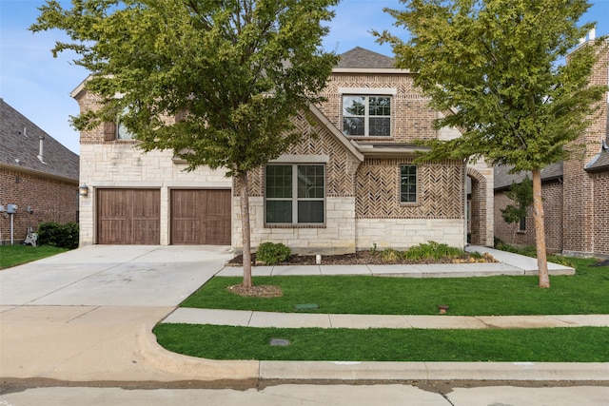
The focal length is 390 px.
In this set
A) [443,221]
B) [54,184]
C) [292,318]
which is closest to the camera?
[292,318]

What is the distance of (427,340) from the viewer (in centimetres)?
544

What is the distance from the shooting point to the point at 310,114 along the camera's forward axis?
481 inches

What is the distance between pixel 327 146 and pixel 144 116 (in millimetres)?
6817

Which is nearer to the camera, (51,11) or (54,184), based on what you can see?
(51,11)

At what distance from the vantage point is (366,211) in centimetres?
1380

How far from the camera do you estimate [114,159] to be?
15.9 metres

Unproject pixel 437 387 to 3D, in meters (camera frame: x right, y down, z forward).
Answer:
(1.49, 2.07, 4.35)

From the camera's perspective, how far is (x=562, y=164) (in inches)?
703

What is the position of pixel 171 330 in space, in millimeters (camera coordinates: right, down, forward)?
(-1985, 1907, 5805)

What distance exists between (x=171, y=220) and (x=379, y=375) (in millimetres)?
13382

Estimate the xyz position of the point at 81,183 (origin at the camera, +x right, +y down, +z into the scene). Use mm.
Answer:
(-9096, -815, 15820)

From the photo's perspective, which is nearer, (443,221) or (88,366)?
(88,366)

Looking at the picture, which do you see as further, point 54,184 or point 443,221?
point 54,184

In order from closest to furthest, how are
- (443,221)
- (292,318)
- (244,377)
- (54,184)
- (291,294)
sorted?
(244,377), (292,318), (291,294), (443,221), (54,184)

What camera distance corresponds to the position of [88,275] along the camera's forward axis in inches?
407

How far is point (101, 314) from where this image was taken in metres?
6.90

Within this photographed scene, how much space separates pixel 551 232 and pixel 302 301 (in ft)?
53.4

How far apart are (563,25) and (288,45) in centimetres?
572

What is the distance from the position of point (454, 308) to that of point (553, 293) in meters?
2.92

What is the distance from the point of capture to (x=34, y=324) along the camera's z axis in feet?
20.7

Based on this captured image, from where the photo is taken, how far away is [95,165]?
1587cm

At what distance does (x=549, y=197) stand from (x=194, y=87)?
1798cm
